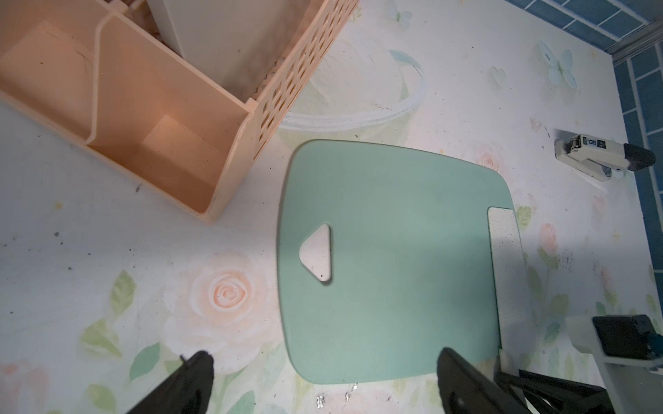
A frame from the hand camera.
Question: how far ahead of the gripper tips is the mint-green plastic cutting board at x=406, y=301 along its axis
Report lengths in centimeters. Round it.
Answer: Estimated 13 cm.

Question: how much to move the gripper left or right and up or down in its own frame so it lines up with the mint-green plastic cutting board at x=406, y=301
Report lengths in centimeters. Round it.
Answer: Move the gripper 9 cm to the right and 11 cm down.

